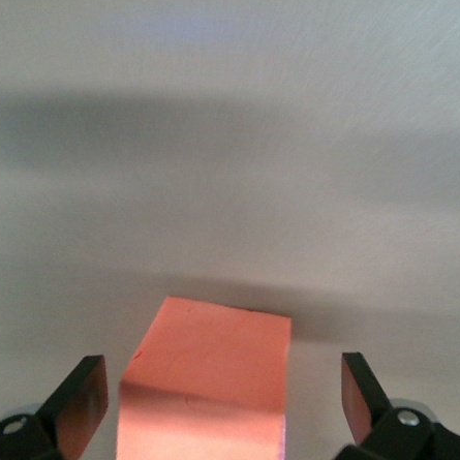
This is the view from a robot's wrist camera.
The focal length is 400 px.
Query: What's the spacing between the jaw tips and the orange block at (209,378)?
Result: About 0.8 in straight-line.
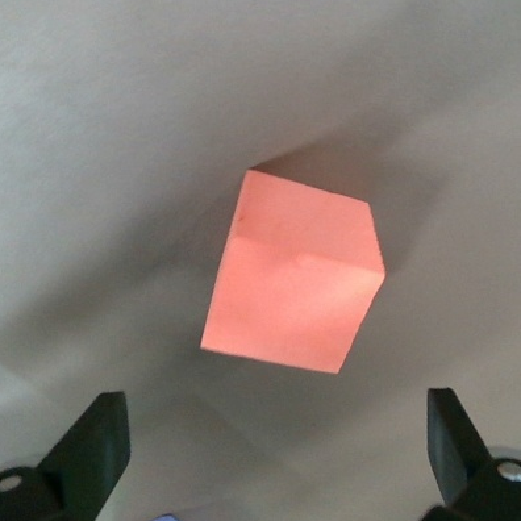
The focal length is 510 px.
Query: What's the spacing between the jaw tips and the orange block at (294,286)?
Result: About 1.5 in straight-line.
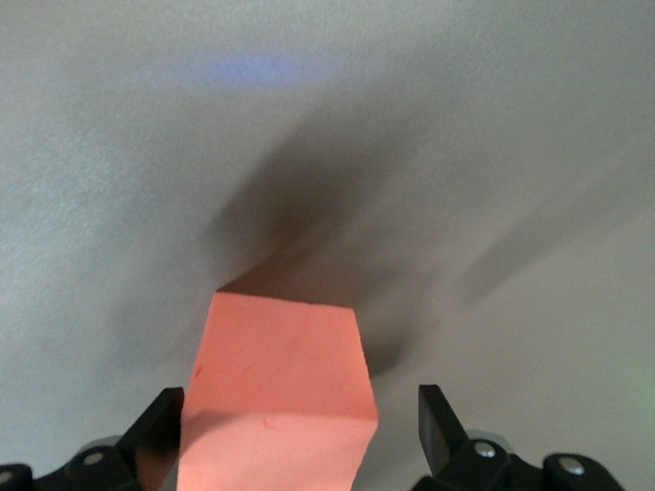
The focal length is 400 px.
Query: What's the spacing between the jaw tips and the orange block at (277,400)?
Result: About 1.8 in straight-line.
